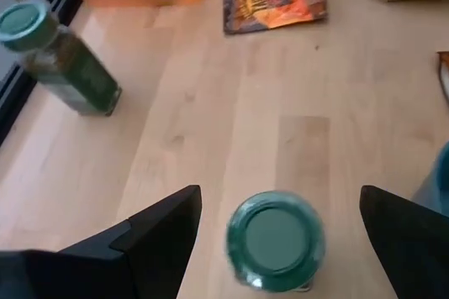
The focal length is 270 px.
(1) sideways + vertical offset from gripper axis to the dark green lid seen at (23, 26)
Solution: Approximately 0.188m left and 0.077m up.
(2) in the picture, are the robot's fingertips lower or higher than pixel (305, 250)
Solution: The robot's fingertips are higher in the picture.
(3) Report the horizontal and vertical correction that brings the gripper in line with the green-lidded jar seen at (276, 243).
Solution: 0.001m left and 0.023m down.
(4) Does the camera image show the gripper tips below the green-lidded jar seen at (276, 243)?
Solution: No.
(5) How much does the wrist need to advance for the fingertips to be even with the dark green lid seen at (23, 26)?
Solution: Around 0.131m to go.
